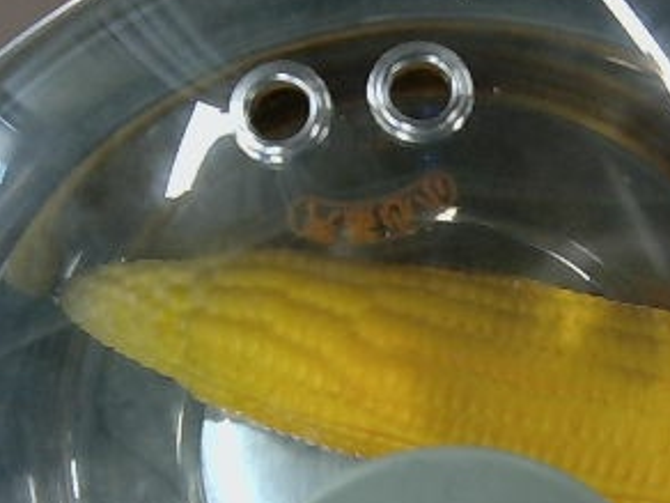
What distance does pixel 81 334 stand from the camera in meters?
0.24

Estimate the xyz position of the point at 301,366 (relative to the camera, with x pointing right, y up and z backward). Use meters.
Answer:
(-0.007, -0.025, -0.228)

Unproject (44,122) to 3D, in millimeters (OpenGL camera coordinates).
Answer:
(-50, 22, -191)

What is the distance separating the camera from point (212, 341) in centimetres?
23.1

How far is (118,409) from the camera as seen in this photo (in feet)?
0.86

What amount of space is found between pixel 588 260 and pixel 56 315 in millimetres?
124

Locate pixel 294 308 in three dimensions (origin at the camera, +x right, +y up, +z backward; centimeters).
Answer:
(-0.9, -1.2, -23.0)

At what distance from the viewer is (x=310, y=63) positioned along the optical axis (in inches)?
7.73

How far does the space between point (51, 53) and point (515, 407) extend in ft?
0.37

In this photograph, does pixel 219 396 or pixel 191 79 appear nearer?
pixel 191 79

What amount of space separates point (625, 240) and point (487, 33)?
79 millimetres

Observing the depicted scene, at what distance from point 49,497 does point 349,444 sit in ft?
0.23

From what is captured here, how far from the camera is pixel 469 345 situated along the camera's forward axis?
0.735 ft

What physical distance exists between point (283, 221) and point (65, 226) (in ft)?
0.16

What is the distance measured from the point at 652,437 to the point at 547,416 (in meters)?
0.02

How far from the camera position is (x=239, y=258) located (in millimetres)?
235

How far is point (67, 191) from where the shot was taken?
0.20 meters

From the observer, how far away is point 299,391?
22.9 cm

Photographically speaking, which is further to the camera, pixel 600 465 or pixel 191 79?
pixel 600 465

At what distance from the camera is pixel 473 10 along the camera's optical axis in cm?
19.0
